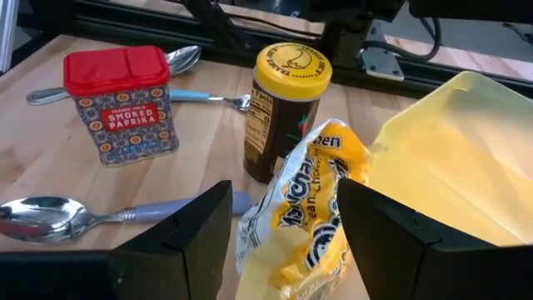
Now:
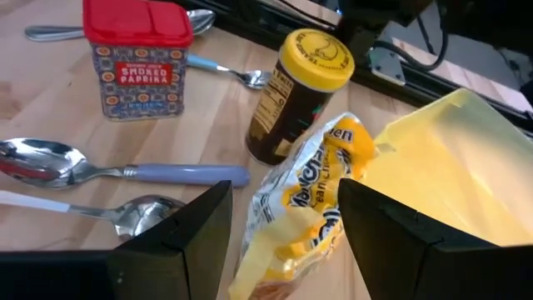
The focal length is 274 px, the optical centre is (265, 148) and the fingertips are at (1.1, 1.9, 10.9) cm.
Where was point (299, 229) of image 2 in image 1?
[286, 252]
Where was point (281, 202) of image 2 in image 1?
[270, 224]
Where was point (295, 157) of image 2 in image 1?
[278, 173]
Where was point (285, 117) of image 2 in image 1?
[274, 134]
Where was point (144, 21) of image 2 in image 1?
[121, 67]
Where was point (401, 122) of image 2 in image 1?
[400, 118]
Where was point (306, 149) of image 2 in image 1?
[290, 164]
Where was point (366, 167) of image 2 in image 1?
[366, 172]
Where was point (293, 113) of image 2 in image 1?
[281, 129]
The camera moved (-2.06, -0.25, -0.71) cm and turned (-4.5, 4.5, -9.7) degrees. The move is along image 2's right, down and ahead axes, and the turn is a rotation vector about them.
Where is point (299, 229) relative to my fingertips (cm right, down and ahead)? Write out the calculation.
In image 1: (286, 252)
Lens distortion: small
With the camera's turn undone = (286, 252) rotated by (4.5, -4.5, 9.7) degrees = (249, 228)
Disparity in x = 249 - 299 = -50 px
Pixels from centre = 249 - 265 = -16 px
Depth = (focal length · move right - pixels from centre · move ahead) / disparity = (274 · (-2.06) - (-16) · (-0.71)) / (-50) = (-564.44 - 11.36) / (-50) = -575.8 / (-50) = 11.5 cm
Right of the camera = (x - centre x) · depth / focal length = (299 - 265) · 11.5 / 274 = 1.4 cm
Down from the camera = (y - centre y) · depth / focal length = (229 - 148) · 11.5 / 274 = 3.4 cm
Offset = (right, down, depth) - fingertips = (1.4, 3.4, 11.5) - (1.1, 1.9, 10.9) = (0.3, 1.5, 0.6) cm
If I closed now, would that point be between the fingertips? maybe
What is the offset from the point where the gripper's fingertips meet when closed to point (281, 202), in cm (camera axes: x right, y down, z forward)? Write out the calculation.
In image 1: (270, 224)
Lens distortion: small
With the camera's turn undone = (270, 224) rotated by (4.5, -4.5, 9.7) degrees = (238, 200)
Disparity in x = 238 - 281 = -43 px
Pixels from centre = 238 - 265 = -27 px
Depth = (focal length · move right - pixels from centre · move ahead) / disparity = (274 · (-2.06) - (-27) · (-0.71)) / (-43) = (-564.44 - 19.17) / (-43) = -583.61 / (-43) = 13.6 cm
Right of the camera = (x - centre x) · depth / focal length = (281 - 265) · 13.6 / 274 = 0.8 cm
Down from the camera = (y - centre y) · depth / focal length = (202 - 148) · 13.6 / 274 = 2.7 cm
Offset = (right, down, depth) - fingertips = (0.8, 2.7, 13.6) - (1.1, 1.9, 10.9) = (-0.3, 0.8, 2.7) cm
If I closed now, would that point be between the fingertips? no
